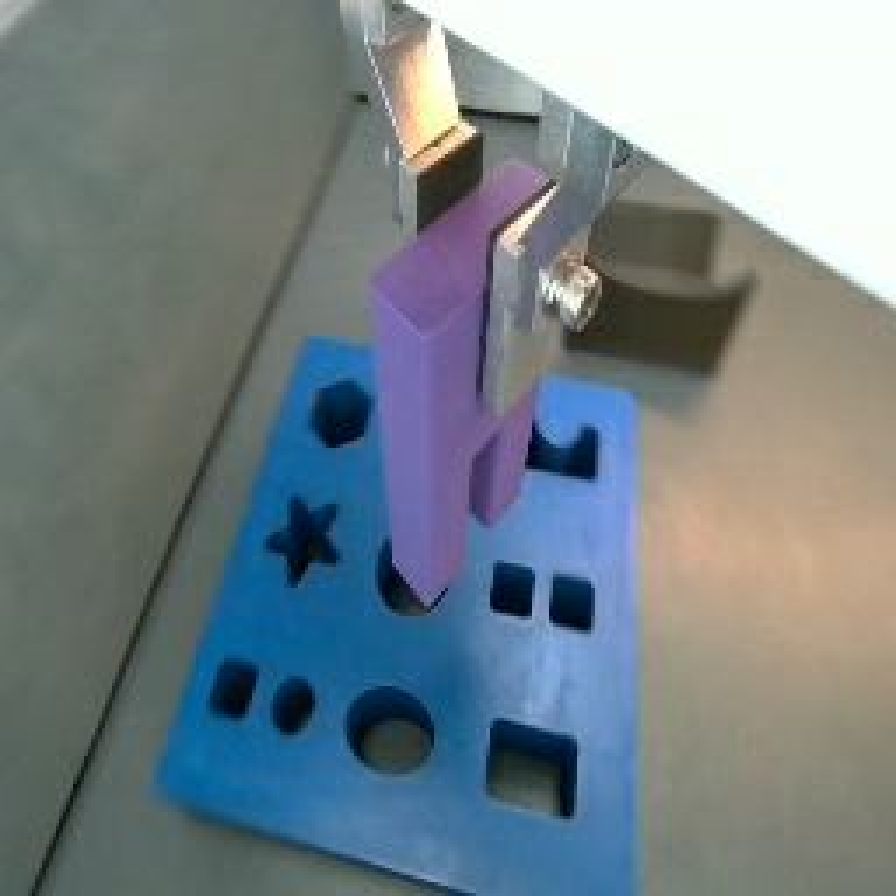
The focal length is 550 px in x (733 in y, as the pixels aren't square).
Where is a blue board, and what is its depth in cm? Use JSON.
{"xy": [519, 687], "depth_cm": 28.0}
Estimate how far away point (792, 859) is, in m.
0.29
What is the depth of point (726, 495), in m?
0.38
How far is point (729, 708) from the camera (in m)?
0.32
